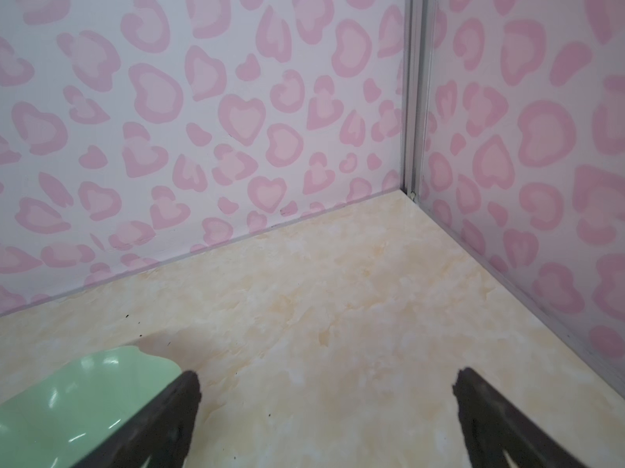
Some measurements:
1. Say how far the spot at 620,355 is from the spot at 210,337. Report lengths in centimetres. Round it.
about 48 cm
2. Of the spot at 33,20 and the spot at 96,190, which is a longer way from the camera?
the spot at 96,190
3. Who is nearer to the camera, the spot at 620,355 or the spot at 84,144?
the spot at 620,355
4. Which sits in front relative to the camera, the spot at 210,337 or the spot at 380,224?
the spot at 210,337
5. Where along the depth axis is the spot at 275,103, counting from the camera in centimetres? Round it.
about 43 cm
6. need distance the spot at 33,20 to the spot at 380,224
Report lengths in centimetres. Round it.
about 52 cm
